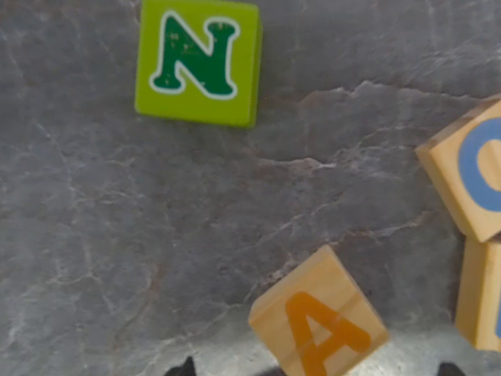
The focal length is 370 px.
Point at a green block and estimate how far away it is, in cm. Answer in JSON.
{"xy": [198, 35], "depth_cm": 9.2}
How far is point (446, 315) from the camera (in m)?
0.12
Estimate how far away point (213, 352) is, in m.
0.12
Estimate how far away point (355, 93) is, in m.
0.11
